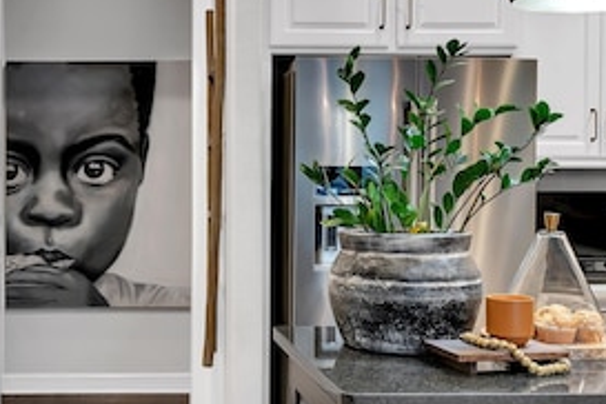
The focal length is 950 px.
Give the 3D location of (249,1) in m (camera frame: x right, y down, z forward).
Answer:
(-0.19, -0.69, 3.28)

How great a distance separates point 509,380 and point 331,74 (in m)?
1.94

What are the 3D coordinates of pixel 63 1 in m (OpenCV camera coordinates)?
(-1.40, -1.18, 5.40)

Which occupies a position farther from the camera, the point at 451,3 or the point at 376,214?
the point at 451,3

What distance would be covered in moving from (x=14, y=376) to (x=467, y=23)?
332 centimetres

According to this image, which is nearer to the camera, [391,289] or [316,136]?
[391,289]

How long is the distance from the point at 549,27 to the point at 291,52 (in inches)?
47.0

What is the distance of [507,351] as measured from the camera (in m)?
1.86

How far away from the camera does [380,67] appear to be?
11.7 feet

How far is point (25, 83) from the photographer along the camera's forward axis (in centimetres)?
538

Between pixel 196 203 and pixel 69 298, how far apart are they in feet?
5.40

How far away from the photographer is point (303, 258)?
3.51m

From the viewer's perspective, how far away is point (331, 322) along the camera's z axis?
11.5 ft

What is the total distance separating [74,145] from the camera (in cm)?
546

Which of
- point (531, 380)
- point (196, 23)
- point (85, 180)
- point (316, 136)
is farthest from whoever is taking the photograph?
point (85, 180)

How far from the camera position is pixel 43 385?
5.47m

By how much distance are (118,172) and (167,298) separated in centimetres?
81

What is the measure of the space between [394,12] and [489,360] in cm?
225

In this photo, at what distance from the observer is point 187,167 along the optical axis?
561cm

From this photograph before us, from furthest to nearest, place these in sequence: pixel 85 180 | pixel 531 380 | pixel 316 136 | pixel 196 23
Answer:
pixel 85 180
pixel 196 23
pixel 316 136
pixel 531 380

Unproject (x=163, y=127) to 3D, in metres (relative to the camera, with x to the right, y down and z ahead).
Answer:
(-0.83, -0.44, 5.56)

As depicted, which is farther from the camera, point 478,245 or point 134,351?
point 134,351

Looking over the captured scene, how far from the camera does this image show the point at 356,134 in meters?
3.54
